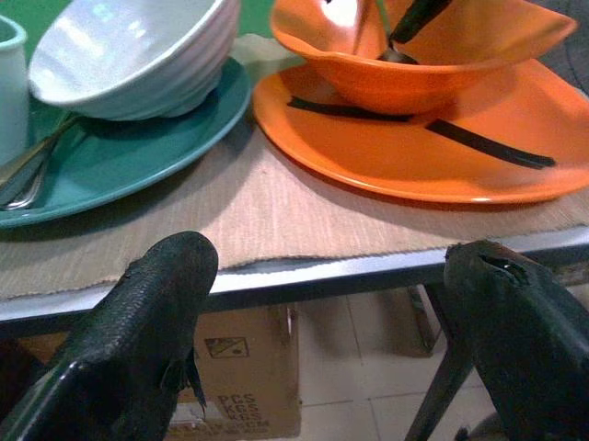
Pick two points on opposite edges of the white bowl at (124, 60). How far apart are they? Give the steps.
Actual span ≈ 11.7 cm
Opposite edges: (31, 60), (225, 60)
Span in pixels = 225 − 31 = 194 px
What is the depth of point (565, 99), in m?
0.220
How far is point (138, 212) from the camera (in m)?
0.188
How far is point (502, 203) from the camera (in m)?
0.175
